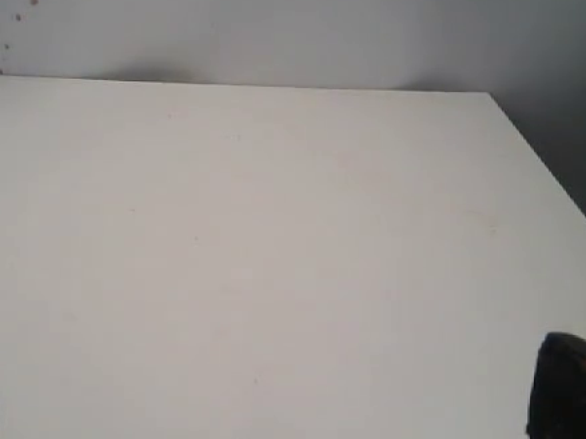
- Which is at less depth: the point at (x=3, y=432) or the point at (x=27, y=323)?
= point at (x=3, y=432)
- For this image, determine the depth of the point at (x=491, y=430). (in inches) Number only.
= 13.4
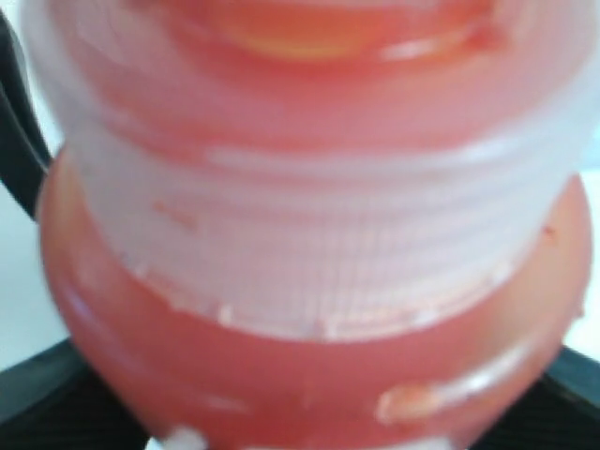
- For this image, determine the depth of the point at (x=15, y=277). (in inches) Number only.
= 10.0
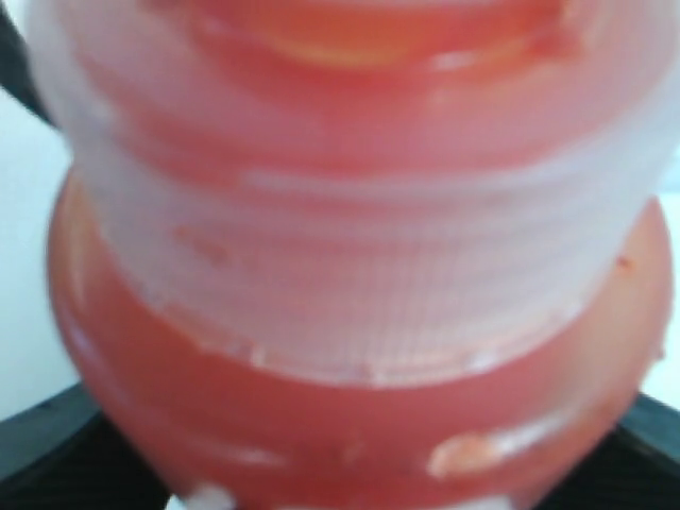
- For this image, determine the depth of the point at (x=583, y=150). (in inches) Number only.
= 10.7
